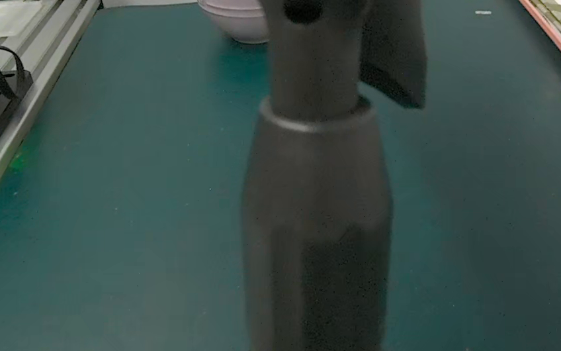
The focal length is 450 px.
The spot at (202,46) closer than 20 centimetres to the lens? no
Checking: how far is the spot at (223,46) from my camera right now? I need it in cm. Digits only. 47.9
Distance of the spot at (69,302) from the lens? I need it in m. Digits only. 0.249
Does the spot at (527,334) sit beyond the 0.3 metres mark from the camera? no
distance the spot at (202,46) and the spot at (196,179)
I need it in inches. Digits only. 8.2
